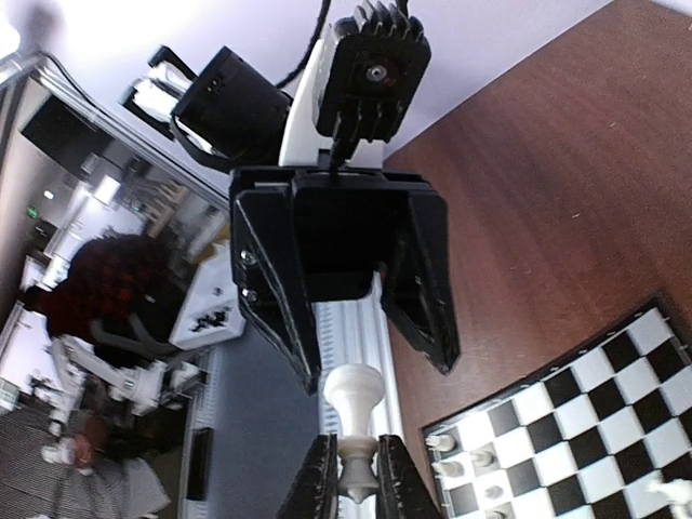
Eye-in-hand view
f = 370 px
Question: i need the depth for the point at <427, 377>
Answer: ~41.2 cm

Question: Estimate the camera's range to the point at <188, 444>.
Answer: ~69.2 cm

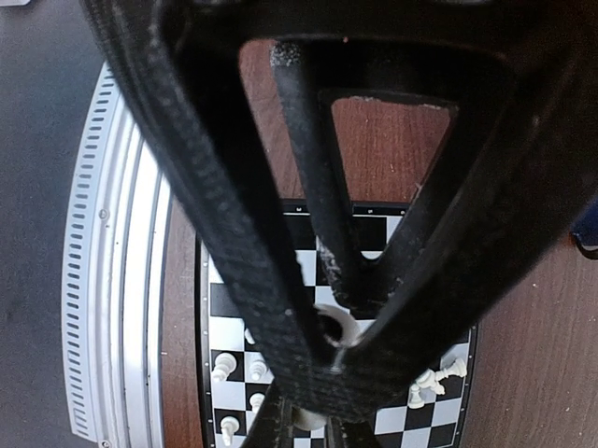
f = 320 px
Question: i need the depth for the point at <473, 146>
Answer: ~6.8 cm

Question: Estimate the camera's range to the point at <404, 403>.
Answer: ~26.9 cm

